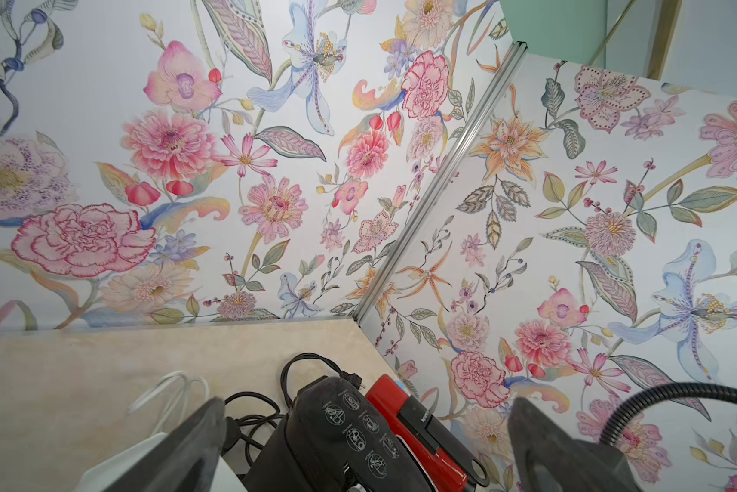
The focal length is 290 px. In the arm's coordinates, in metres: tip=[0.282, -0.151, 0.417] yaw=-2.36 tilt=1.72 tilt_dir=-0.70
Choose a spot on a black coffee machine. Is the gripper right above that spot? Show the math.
Black coffee machine: pixel (343, 439)
Going straight down, the gripper lands: below the image
Gap right in the image ~ 0.069 m
Gap up in the image ~ 0.156 m
Image right, in the arm's axes = (cos(yaw), sin(yaw)) = (cos(-2.36), sin(-2.36)) = (-0.710, -0.704)
Image up, in the arm's axes = (-sin(yaw), cos(yaw)) = (0.704, -0.710)
Move = gap right * image right + gap up * image up = 0.069 * (-0.710, -0.704) + 0.156 * (0.704, -0.710) = (0.061, -0.159) m
Target = tip + move = (0.282, -0.151) + (0.061, -0.159) = (0.343, -0.310) m
Length of the move = sqrt(0.061**2 + (-0.159)**2) = 0.170 m
Lined up (within 0.02 m)? 0.170 >= 0.02, so no
